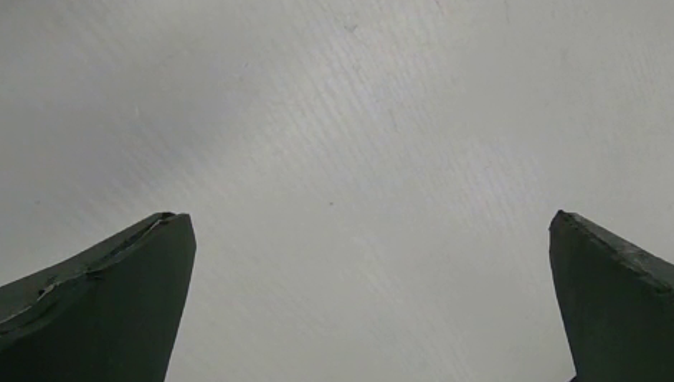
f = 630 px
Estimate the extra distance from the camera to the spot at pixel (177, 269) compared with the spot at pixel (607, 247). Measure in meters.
0.030
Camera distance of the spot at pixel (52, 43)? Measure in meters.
0.222
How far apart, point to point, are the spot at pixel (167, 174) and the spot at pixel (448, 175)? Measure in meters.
0.135
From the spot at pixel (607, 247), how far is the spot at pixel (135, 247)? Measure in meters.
0.088
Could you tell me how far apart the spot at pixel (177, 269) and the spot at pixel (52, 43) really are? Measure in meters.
0.123
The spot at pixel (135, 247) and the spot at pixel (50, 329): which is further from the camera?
spot at pixel (135, 247)
